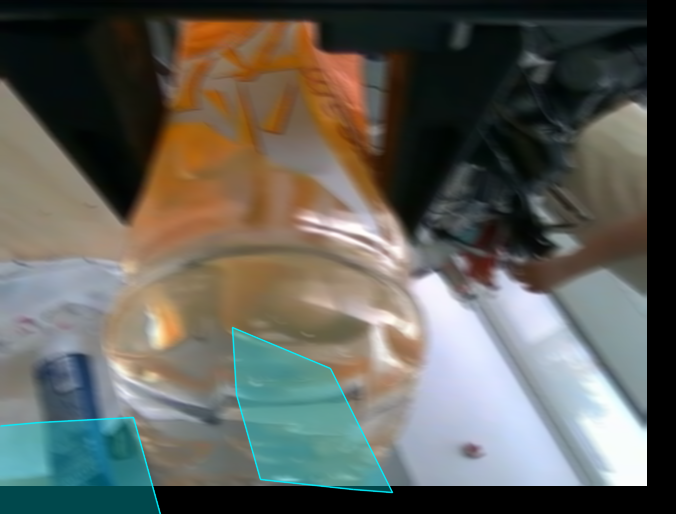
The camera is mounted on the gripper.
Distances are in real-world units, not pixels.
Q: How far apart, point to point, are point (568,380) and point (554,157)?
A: 353 centimeters.
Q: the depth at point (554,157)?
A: 48 centimeters.
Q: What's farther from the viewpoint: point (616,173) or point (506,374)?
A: Point (506,374).
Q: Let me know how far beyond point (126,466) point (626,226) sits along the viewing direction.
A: 61 centimeters.
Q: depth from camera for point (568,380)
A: 341 centimeters.
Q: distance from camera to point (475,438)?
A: 356 centimeters.
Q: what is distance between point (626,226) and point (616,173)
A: 17 centimeters.
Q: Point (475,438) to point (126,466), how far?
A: 338 centimeters.
